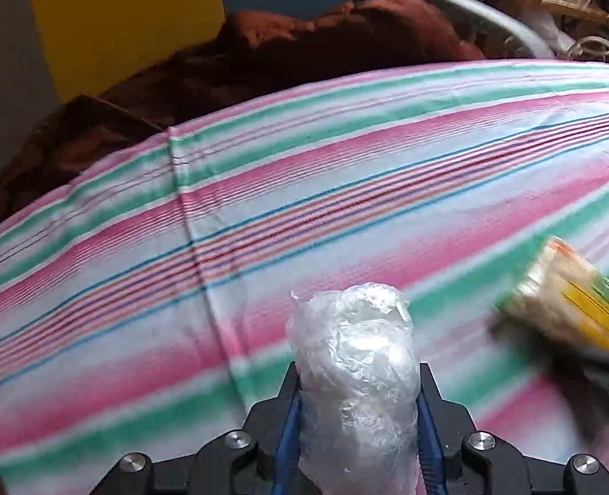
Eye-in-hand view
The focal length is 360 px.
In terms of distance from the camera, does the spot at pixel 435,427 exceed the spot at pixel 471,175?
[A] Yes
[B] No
B

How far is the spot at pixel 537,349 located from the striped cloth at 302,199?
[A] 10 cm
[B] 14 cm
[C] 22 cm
B

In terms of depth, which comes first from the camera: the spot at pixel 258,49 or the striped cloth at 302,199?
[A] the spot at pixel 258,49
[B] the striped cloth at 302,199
B

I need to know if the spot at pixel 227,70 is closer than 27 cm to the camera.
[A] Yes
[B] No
B

